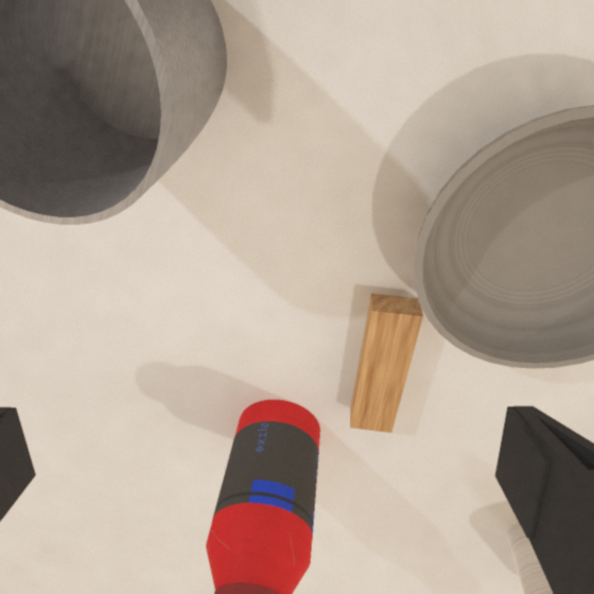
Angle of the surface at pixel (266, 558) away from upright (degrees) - 27 deg
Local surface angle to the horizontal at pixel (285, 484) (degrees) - 90 deg
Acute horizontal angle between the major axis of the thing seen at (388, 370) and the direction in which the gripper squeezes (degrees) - 85 deg
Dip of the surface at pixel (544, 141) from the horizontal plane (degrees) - 38 deg
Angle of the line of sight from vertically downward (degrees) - 34 deg
